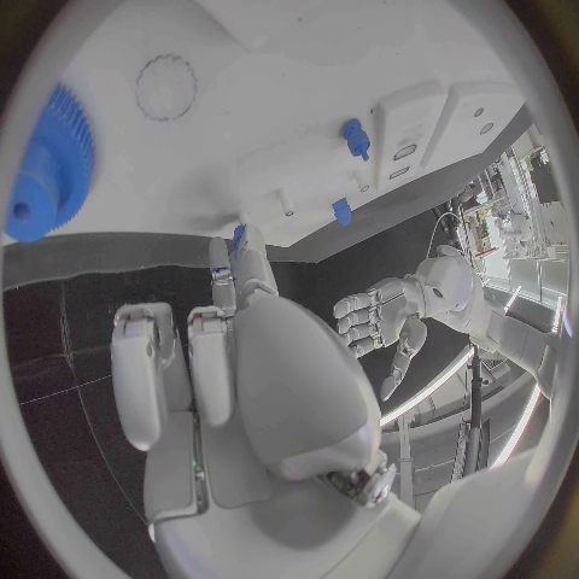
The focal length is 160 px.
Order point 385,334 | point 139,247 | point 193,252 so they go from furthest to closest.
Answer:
point 385,334
point 193,252
point 139,247

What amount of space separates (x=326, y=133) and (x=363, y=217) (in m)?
0.270

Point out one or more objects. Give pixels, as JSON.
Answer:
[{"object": "blue gear", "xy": [48, 163]}]

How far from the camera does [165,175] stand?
66mm

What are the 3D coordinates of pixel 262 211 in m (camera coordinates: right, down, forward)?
(-0.021, -0.061, 0.152)

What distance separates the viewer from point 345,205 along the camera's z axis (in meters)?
0.188

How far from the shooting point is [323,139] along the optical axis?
0.089 m

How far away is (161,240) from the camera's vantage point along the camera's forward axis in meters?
0.114

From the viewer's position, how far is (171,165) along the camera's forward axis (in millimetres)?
64

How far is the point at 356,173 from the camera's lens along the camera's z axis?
13.9 centimetres

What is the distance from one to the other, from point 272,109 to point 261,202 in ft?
0.254

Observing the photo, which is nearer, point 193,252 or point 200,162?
point 200,162

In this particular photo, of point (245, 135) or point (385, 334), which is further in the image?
point (385, 334)

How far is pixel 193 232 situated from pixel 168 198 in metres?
0.049

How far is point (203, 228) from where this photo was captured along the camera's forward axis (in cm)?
13.3

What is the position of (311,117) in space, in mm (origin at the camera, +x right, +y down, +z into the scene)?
(15, -77, 71)

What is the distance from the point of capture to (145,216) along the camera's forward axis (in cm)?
8.1

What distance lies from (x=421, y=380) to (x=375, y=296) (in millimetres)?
1250
